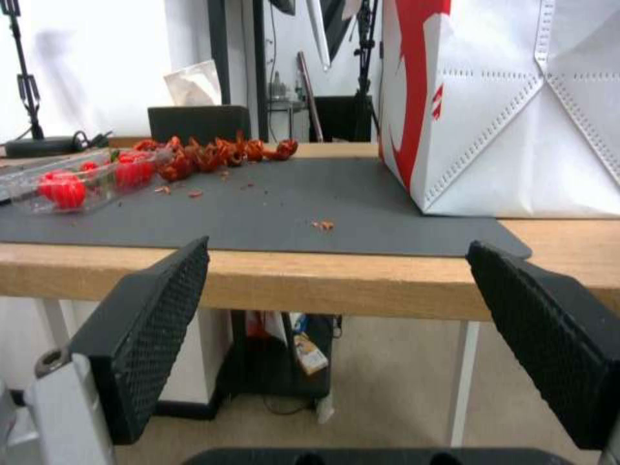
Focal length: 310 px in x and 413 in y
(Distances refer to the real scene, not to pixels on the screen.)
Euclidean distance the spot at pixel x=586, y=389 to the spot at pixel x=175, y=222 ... 0.298 m
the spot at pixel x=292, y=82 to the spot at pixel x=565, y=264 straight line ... 2.754 m
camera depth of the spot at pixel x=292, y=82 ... 2.750 m
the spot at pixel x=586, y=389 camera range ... 0.071 m
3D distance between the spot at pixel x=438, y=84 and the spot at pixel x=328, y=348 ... 1.151 m
